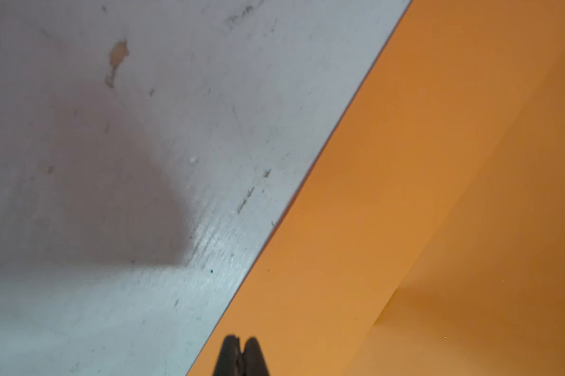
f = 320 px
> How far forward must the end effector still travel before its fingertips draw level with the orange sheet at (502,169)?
Approximately 84 millimetres.
